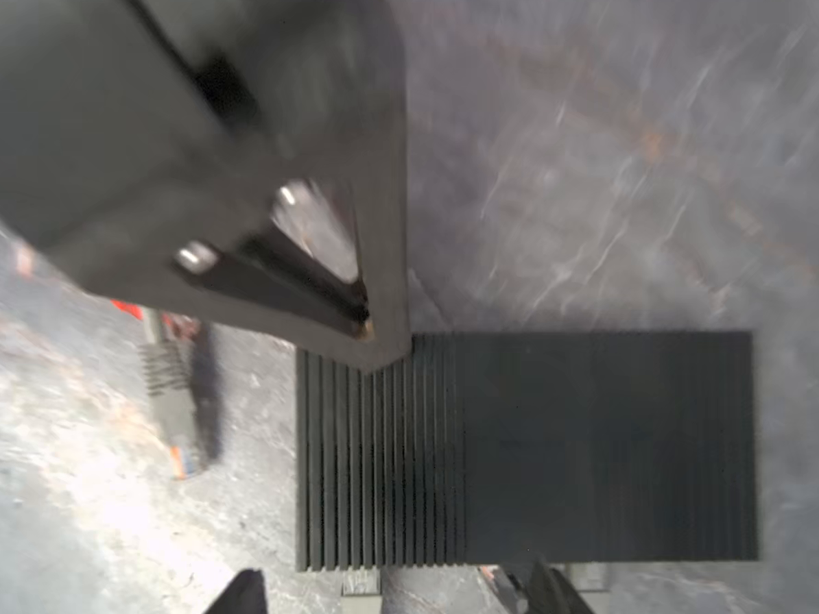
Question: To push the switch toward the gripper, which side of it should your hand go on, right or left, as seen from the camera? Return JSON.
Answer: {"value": "right"}

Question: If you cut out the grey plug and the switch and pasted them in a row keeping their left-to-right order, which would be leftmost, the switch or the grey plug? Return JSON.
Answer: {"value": "the grey plug"}

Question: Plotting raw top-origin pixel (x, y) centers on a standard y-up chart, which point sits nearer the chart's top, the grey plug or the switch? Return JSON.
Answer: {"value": "the grey plug"}

